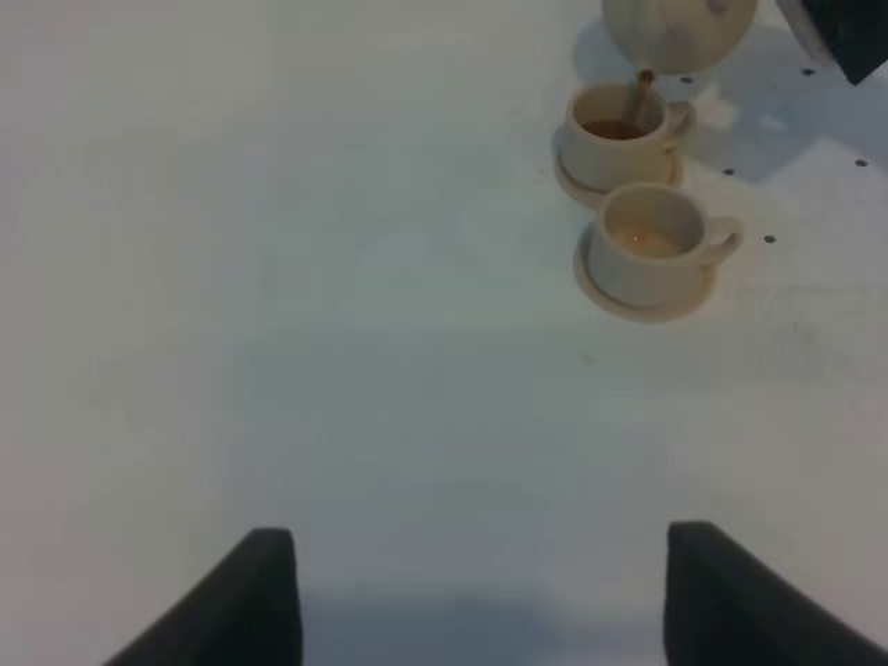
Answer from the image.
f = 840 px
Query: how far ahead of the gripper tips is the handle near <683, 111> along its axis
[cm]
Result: 34.9 cm.
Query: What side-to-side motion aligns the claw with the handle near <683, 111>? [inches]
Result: Right by 4.7 in.
